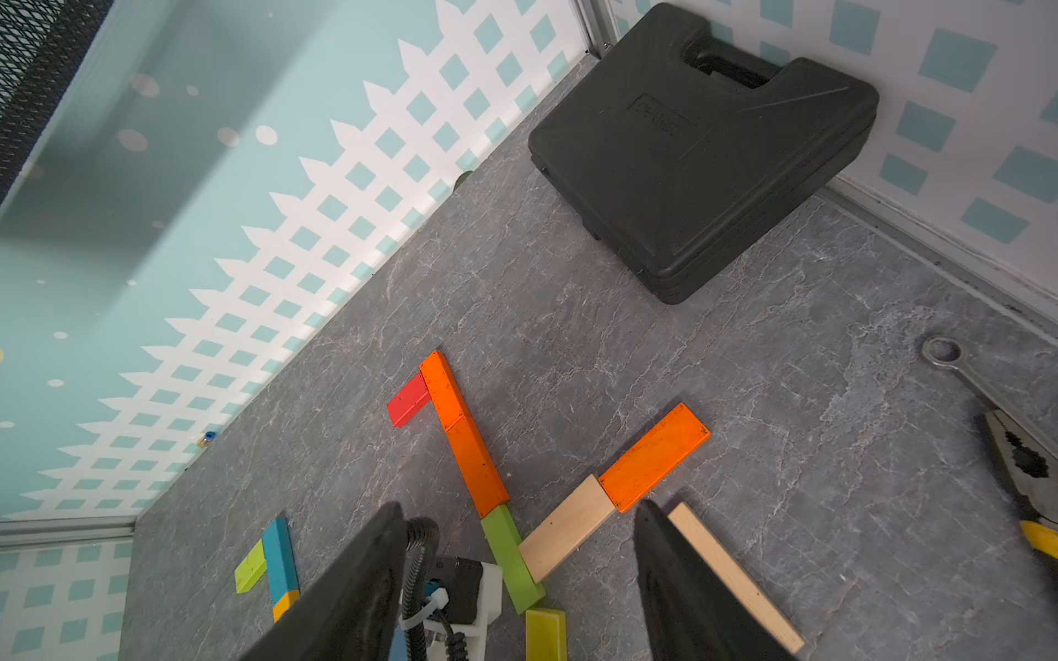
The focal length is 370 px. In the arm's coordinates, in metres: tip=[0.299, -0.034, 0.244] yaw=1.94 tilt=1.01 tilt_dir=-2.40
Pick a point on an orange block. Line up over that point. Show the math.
Orange block: pixel (654, 456)
Spot straight below the gripper: (677, 518)
Offset right in the picture ≈ -0.008 m
Offset up in the picture ≈ 0.041 m
Picture right, in the arm's axes = (cos(yaw), sin(yaw)) = (cos(1.94), sin(1.94)) = (-0.361, 0.933)
Picture up, in the arm's axes = (-sin(yaw), cos(yaw)) = (-0.933, -0.361)
Move = offset right × picture right + offset up × picture up = -0.008 × (-0.361, 0.933) + 0.041 × (-0.933, -0.361) = (-0.035, -0.022) m
New position = tip + move = (0.299, -0.034) + (-0.035, -0.022) = (0.264, -0.056) m
Length of the move = √((-0.035)² + (-0.022)²) = 0.041 m
Already lined up (within 0.02 m)? 0.041 ≥ 0.02, so no
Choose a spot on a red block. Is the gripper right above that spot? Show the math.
Red block: pixel (410, 403)
Spot straight below the gripper: (677, 518)
Offset right in the picture ≈ -0.276 m
Offset up in the picture ≈ 0.108 m
Picture right, in the arm's axes = (cos(yaw), sin(yaw)) = (cos(1.94), sin(1.94)) = (-0.361, 0.933)
Picture up, in the arm's axes = (-sin(yaw), cos(yaw)) = (-0.933, -0.361)
Move = offset right × picture right + offset up × picture up = -0.276 × (-0.361, 0.933) + 0.108 × (-0.933, -0.361) = (-0.001, -0.296) m
New position = tip + move = (0.299, -0.034) + (-0.001, -0.296) = (0.298, -0.330) m
Length of the move = √((-0.001)² + (-0.296)²) = 0.296 m
Lined up (within 0.02 m)? 0.296 ≥ 0.02, so no
